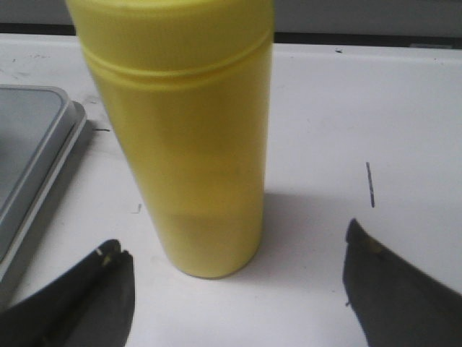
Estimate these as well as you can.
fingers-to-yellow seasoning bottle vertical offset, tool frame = up: 2.4 in
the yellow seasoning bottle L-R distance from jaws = left: 0.6 in
